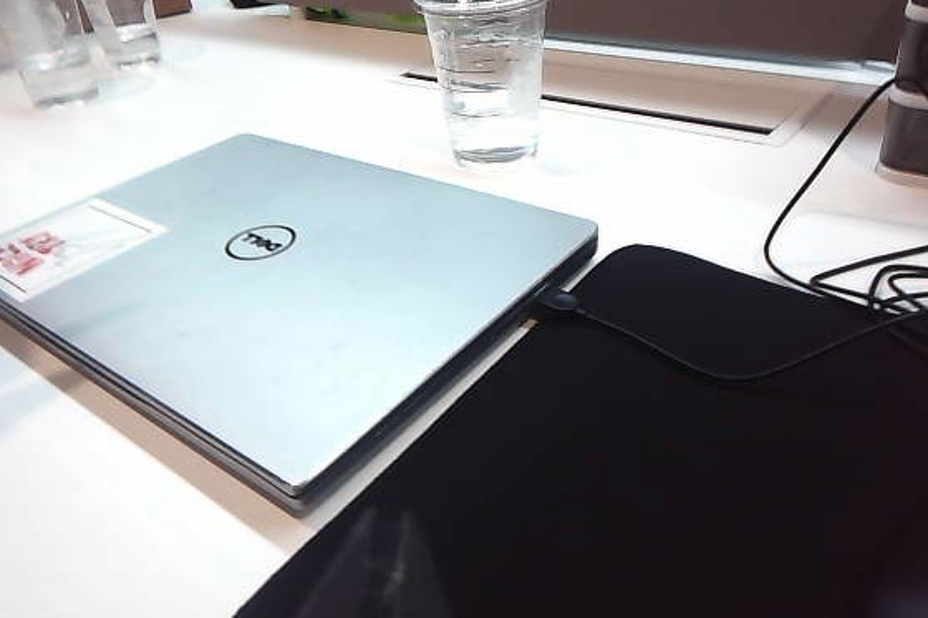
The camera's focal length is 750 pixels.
Relative to the TCP, is the laptop off to the right?
Answer:
no
Relative to the TCP, is the cup off to the right?
Answer:
yes
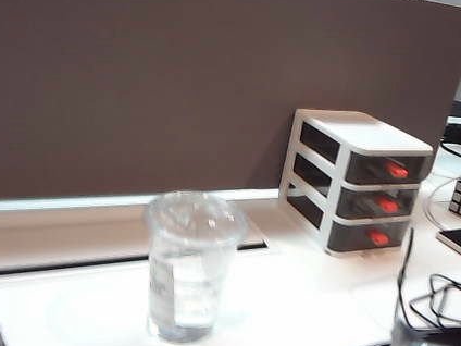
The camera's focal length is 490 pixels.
Relative to the TCP, is the cup off to the right?
Answer:
no
